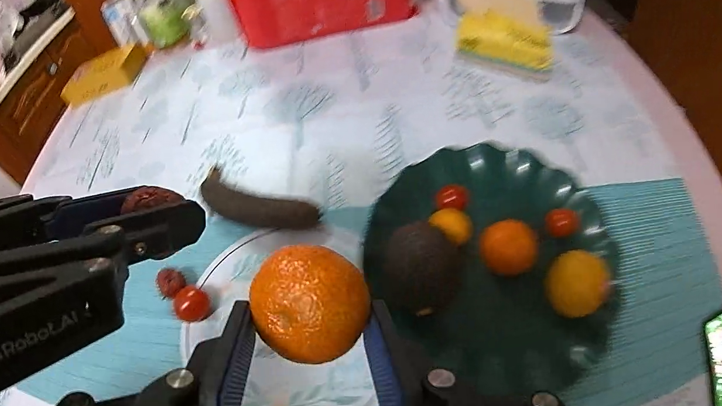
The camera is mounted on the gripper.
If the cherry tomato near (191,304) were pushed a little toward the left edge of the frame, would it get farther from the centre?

Yes.

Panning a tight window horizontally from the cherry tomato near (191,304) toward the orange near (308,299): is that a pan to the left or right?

Right.

